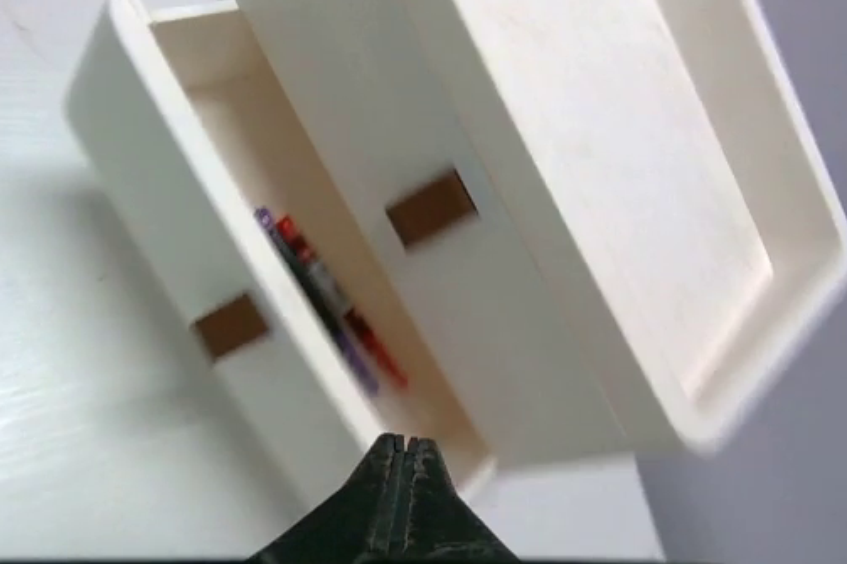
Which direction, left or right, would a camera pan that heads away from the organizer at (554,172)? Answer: left
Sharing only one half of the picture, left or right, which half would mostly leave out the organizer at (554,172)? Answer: left
